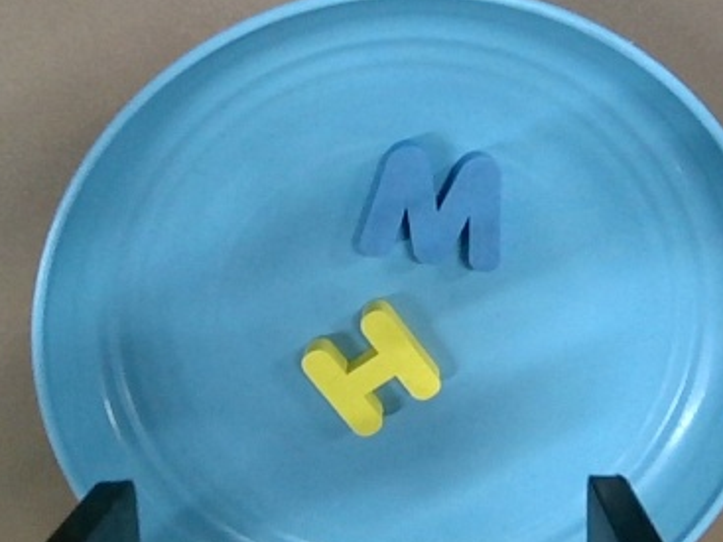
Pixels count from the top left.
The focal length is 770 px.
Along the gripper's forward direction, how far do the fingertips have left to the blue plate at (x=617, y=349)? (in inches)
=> Approximately 2.5 in.
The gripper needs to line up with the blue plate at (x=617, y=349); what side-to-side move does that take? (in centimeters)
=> Right 7.2 cm.
